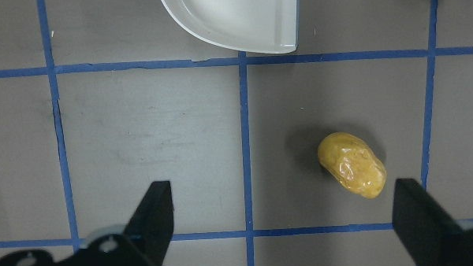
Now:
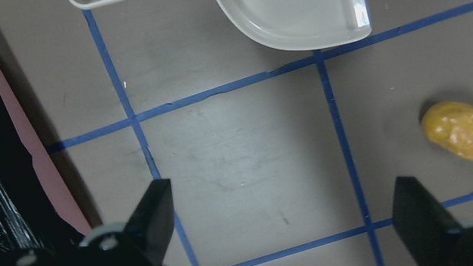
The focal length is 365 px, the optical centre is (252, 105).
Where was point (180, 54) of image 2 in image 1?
[113, 21]
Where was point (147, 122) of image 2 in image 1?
[64, 76]
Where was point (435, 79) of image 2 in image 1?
[342, 111]
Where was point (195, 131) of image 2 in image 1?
[108, 97]
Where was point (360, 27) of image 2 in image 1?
[287, 43]
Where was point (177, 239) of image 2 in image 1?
[62, 198]
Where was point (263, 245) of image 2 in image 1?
hidden
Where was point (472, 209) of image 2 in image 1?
[346, 239]
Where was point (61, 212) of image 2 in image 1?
out of view
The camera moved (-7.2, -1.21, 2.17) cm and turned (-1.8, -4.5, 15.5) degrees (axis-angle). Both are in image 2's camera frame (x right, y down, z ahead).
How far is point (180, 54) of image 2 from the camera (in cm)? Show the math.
In image 1: (113, 21)
Lens distortion: small
Corrected for the turn = (113, 21) rotated by (1.8, 4.5, -15.5) degrees = (126, 47)
Shift in x = 126 − 180 = -54 px
Pixels from centre = 126 − 252 = -126 px
Depth = (focal length × move right − pixels from centre × move ahead) / shift = (365 × (-7.2) − (-126) × 2.17) / (-54) = (-2628 − (-273.42)) / (-54) = -2354.58 / (-54) = 43.6 cm
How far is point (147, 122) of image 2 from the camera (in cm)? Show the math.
In image 1: (64, 76)
Lens distortion: small
Corrected for the turn = (64, 76) rotated by (1.8, 4.5, -15.5) degrees = (96, 112)
Shift in x = 96 − 147 = -51 px
Pixels from centre = 96 − 252 = -156 px
Depth = (focal length × move right − pixels from centre × move ahead) / shift = (365 × (-7.2) − (-156) × 2.17) / (-51) = (-2628 − (-338.52)) / (-51) = -2289.48 / (-51) = 44.9 cm
